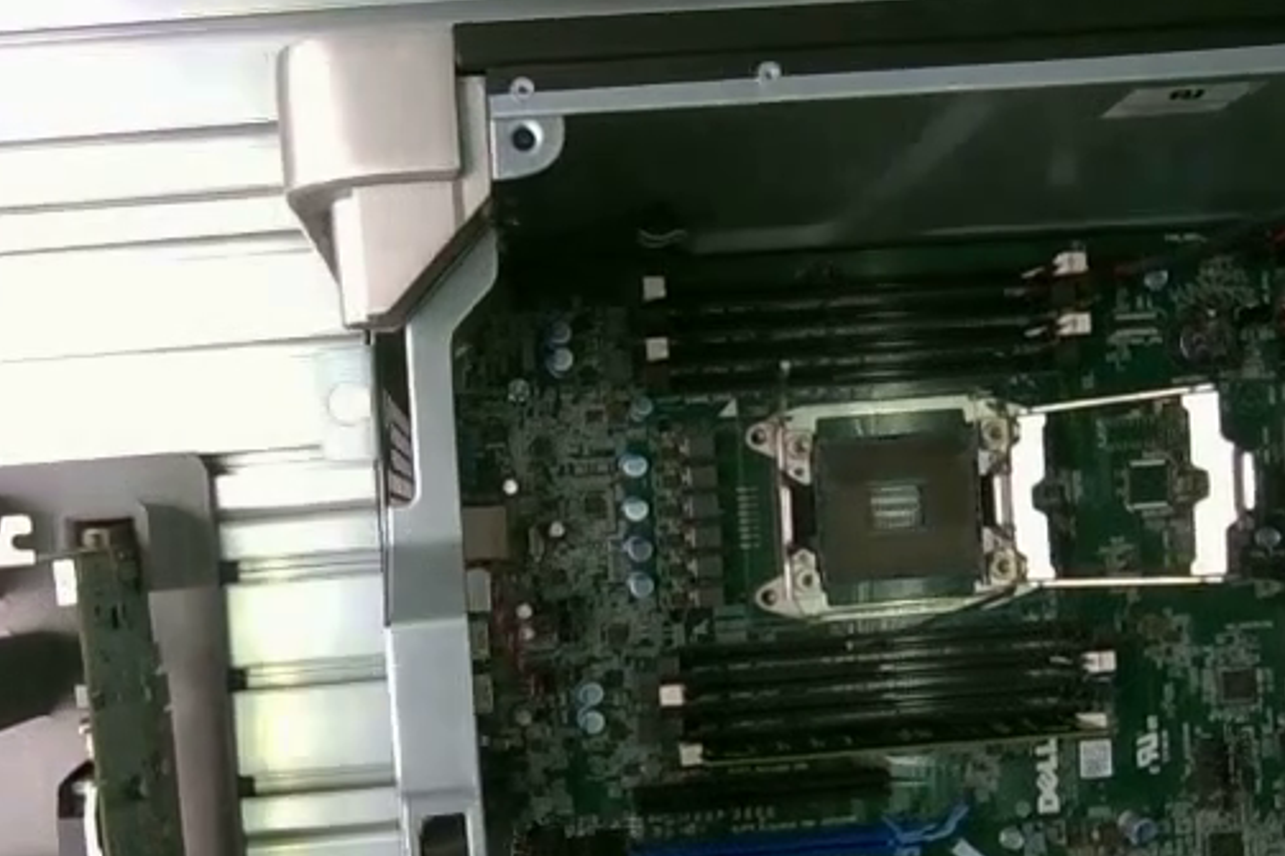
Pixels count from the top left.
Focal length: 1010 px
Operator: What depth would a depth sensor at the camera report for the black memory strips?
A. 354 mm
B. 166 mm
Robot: A
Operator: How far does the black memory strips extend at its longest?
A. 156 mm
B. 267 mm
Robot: A
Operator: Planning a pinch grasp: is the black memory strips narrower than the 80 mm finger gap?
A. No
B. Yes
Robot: B
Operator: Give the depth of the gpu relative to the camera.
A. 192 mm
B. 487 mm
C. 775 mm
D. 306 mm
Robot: D
